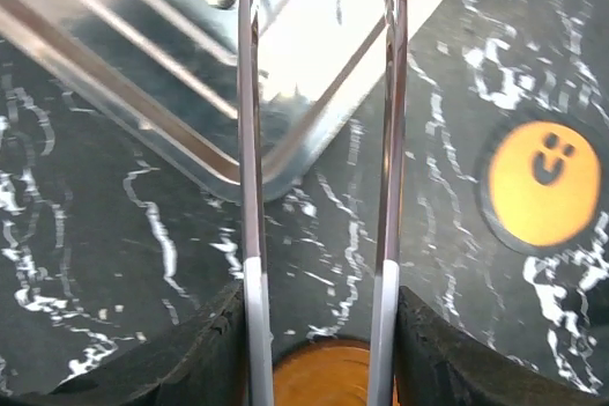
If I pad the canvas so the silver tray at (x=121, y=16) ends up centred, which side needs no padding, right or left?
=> Right
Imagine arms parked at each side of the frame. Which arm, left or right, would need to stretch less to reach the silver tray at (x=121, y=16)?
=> Left
